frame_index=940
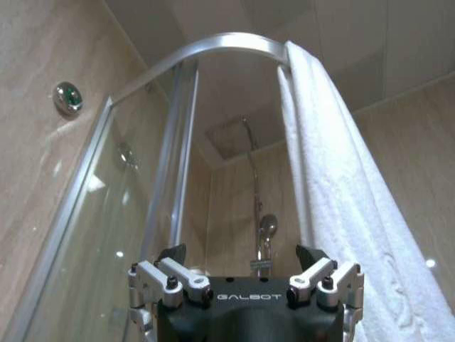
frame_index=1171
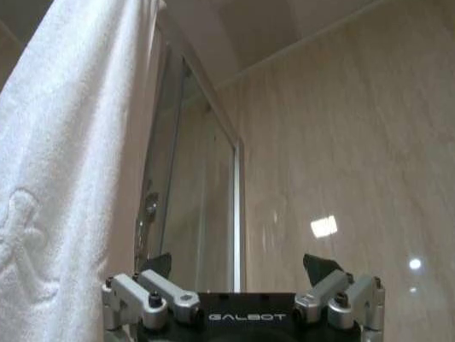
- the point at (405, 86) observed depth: 94.9 cm
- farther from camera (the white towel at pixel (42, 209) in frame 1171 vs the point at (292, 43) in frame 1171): the point at (292, 43) in frame 1171
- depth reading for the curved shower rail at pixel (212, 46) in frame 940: 80.1 cm
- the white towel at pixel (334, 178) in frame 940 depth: 53.3 cm
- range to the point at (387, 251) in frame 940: 44.0 cm
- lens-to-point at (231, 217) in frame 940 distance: 147.4 cm
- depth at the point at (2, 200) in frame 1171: 33.6 cm
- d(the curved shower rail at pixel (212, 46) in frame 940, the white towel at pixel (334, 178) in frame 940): 52.6 cm
